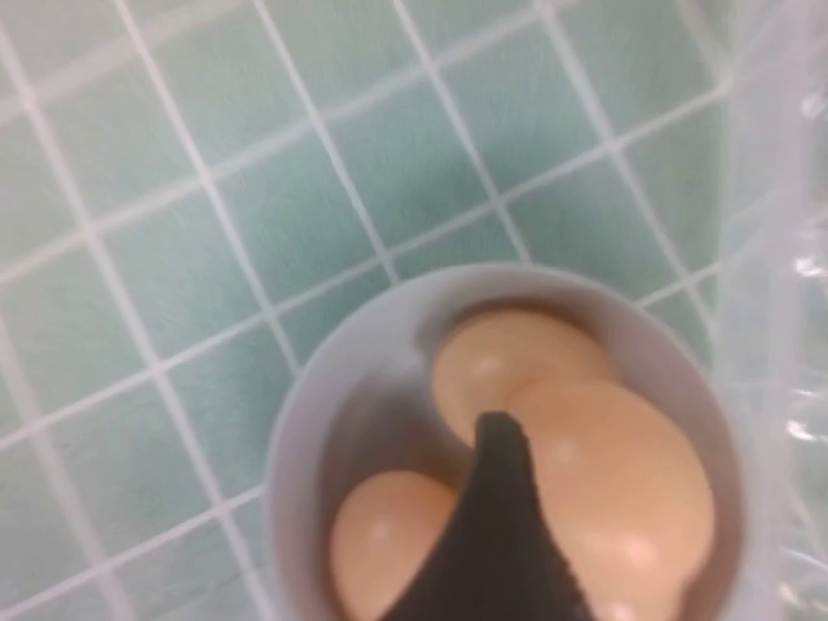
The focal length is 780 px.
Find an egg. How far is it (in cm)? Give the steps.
Location: (498, 352)
Opposite edges: (434, 397), (582, 331)
Size in pixels = √((582 − 434)² + (397 − 331)²) = 162 px
True size ≈ 4.3 cm
Depth = focal length × true size / size in pixels = 780 × 4.3 / 162 = 20.7 cm
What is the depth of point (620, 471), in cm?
16.9
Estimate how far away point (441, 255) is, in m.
0.238
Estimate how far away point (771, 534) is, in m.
0.233
